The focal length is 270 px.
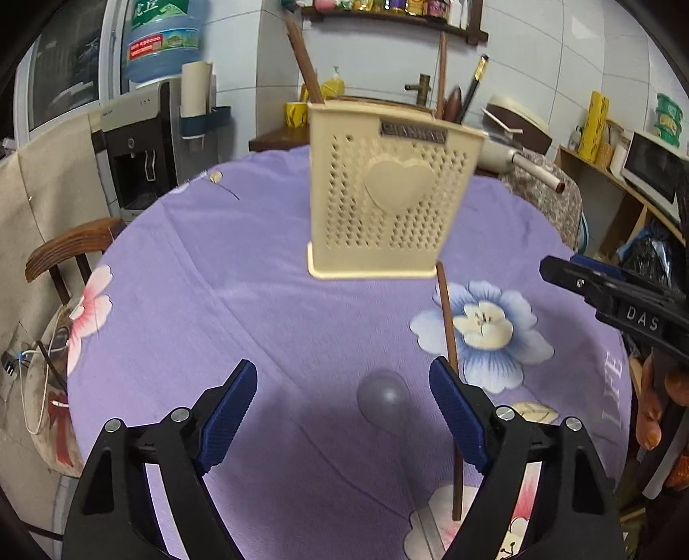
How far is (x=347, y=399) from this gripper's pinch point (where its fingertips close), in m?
0.052

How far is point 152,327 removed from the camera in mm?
185

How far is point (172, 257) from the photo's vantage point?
25.2cm

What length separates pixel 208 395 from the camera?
3.18 inches

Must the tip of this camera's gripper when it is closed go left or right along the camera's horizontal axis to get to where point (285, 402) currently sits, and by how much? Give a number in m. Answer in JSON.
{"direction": "left", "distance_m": 0.038}

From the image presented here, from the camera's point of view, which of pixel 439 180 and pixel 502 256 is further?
pixel 502 256

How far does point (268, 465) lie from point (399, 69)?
4.184 feet

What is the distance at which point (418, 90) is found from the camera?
796 mm

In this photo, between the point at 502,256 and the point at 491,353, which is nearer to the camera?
the point at 491,353

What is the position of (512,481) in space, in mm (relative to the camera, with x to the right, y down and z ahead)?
(41, 47, 42)

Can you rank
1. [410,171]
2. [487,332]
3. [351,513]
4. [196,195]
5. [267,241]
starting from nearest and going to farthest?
1. [351,513]
2. [410,171]
3. [487,332]
4. [267,241]
5. [196,195]

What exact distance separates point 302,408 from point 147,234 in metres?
0.314

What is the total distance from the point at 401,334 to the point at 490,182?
470 mm

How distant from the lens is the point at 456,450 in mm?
140

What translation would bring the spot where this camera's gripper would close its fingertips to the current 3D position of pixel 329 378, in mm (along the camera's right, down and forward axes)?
(-10, 27, 45)

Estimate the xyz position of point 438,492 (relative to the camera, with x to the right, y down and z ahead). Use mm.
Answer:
(58, 124, 119)

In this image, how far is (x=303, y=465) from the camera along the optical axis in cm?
12.9

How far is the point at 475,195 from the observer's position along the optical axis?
0.448 metres

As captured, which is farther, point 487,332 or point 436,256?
point 436,256

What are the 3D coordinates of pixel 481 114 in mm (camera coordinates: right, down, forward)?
(609, -779, 865)

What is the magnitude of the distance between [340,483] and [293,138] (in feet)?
2.843

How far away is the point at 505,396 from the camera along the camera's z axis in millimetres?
167

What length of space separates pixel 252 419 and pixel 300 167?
44.0 cm

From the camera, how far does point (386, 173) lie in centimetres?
18.2

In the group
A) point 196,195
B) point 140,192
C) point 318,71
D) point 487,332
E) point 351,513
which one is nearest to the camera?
point 351,513

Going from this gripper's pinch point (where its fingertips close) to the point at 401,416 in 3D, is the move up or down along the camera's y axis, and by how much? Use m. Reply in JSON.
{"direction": "down", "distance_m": 0.049}
